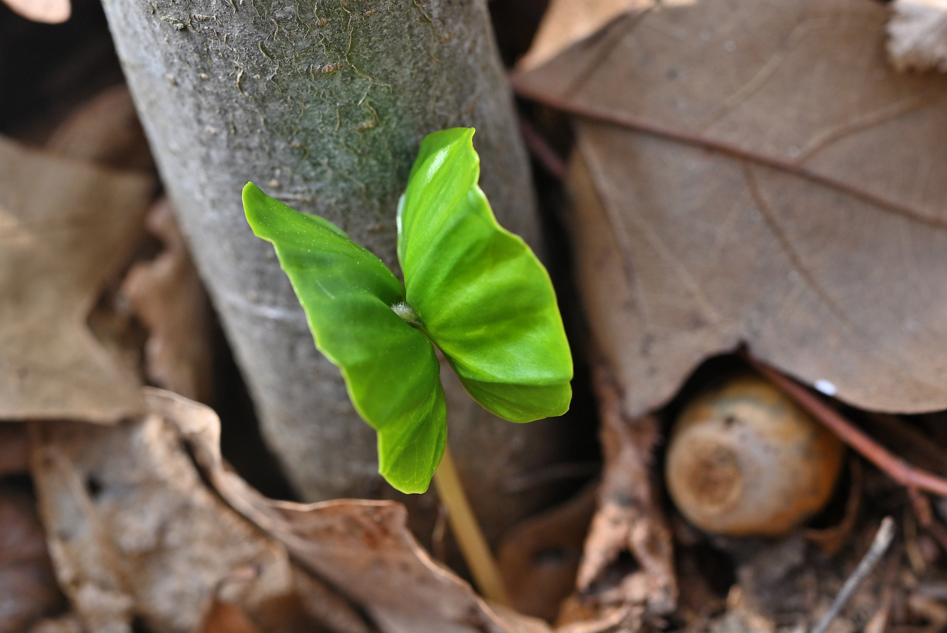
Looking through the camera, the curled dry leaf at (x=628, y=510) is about 14.9cm away.
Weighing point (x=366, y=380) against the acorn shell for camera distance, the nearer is point (x=366, y=380).
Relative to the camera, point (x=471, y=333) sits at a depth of 10.1cm.
